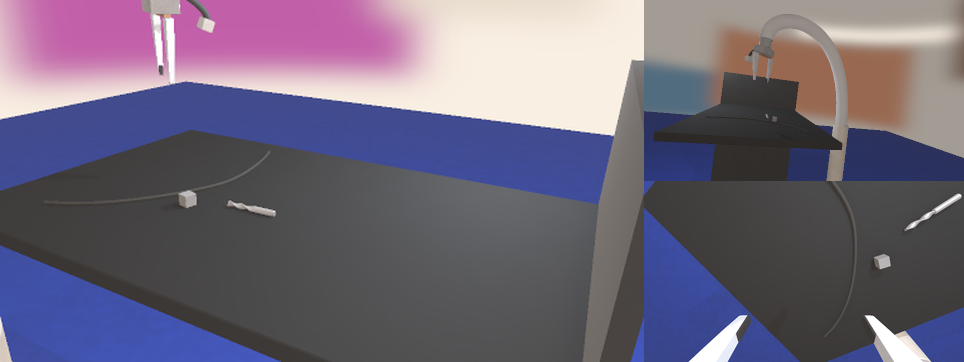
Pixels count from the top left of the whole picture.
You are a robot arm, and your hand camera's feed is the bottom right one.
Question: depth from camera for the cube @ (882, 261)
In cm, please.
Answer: 29 cm

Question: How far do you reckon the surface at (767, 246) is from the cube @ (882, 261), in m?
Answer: 0.26 m

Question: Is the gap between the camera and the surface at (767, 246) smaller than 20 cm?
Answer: No

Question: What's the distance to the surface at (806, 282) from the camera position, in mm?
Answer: 342 mm

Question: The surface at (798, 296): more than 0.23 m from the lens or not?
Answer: Yes

